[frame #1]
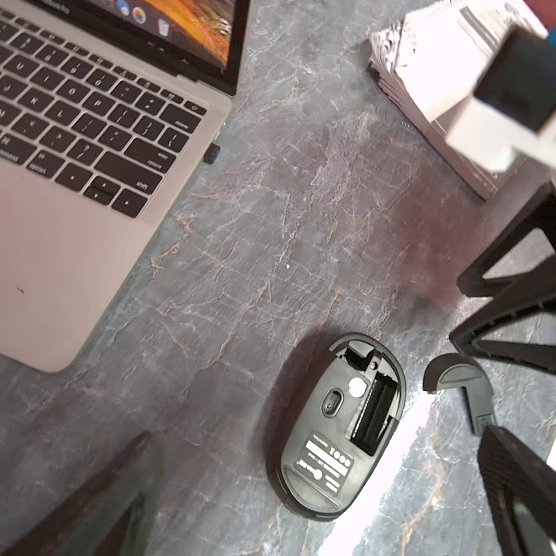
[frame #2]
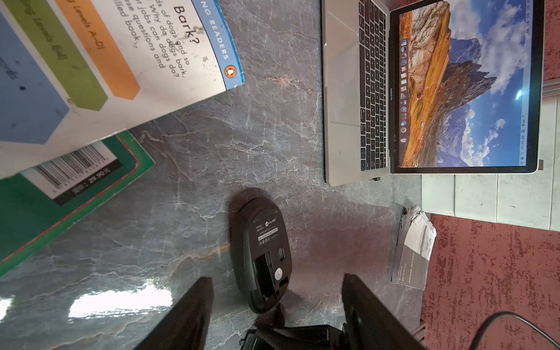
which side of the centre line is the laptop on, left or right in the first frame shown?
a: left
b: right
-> a
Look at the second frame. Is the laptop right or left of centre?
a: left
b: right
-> b
